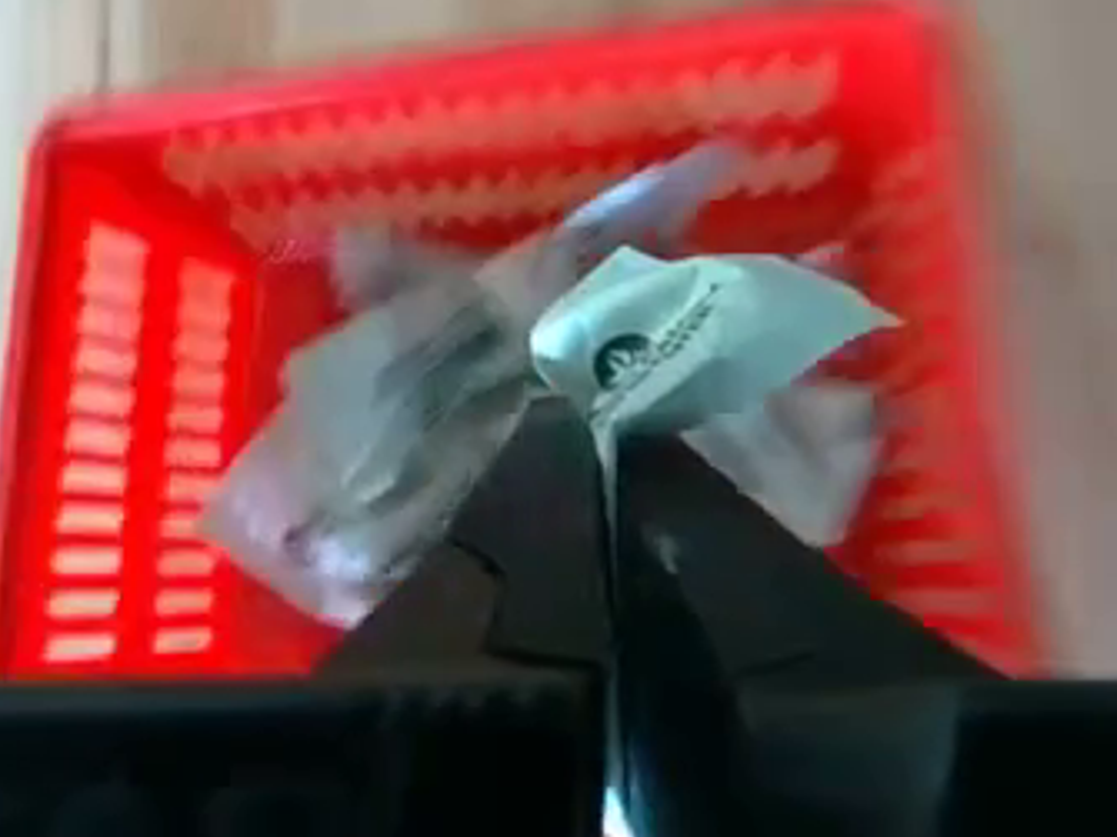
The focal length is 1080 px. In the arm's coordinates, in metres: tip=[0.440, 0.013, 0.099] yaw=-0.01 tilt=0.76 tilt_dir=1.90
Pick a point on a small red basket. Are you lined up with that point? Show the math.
Small red basket: pixel (448, 148)
Where the gripper would land if lowered straight down: (723, 556)
Offset right in the image ≈ -0.037 m
Offset up in the image ≈ 0.066 m
Image right, in the arm's axes = (cos(yaw), sin(yaw)) = (cos(-0.01), sin(-0.01)) = (1.000, -0.010)
Image up, in the arm's axes = (-sin(yaw), cos(yaw)) = (0.010, 1.000)
Move = offset right × image right + offset up × image up = -0.037 × (1.000, -0.010) + 0.066 × (0.010, 1.000) = (-0.036, 0.066) m
Goal = tip + move = (0.440, 0.013) + (-0.036, 0.066) = (0.404, 0.079) m
Length of the move = √((-0.036)² + 0.066²) = 0.075 m
Lined up (within 0.02 m)? 0.075 ≥ 0.02, so no
